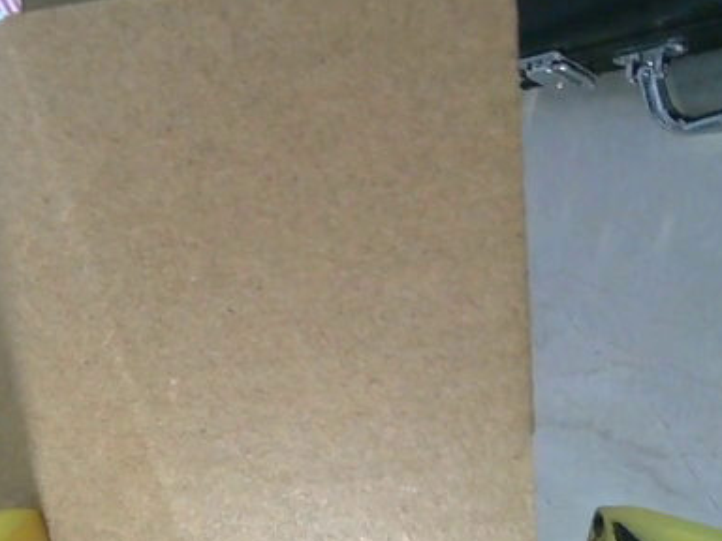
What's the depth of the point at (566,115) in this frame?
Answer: I'd estimate 42.7cm.
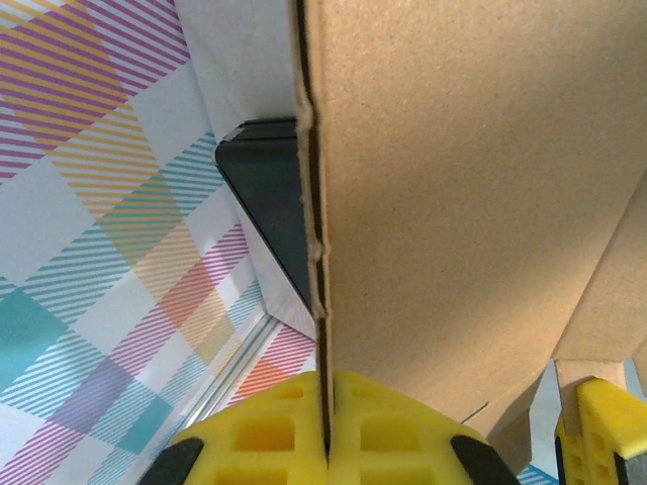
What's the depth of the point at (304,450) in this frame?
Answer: I'd estimate 6.1cm.
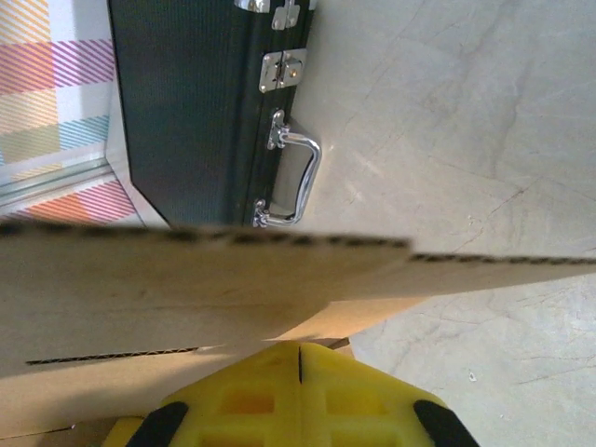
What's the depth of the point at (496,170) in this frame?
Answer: I'd estimate 21.2cm.
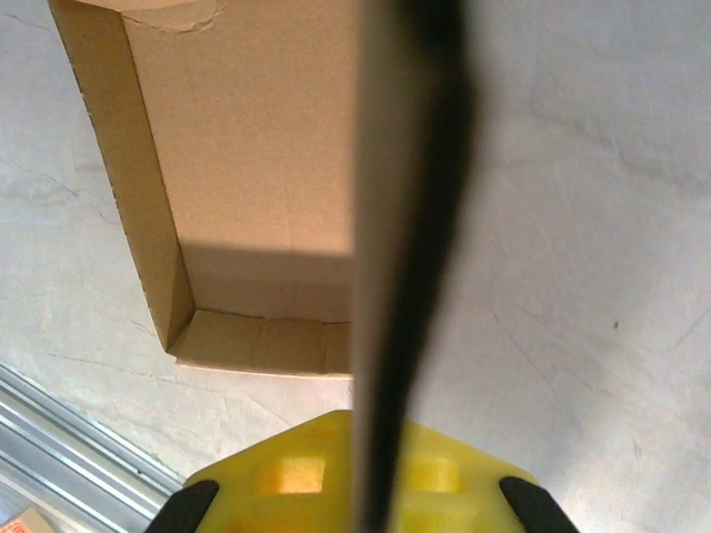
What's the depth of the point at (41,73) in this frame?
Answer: I'd estimate 28.0cm.
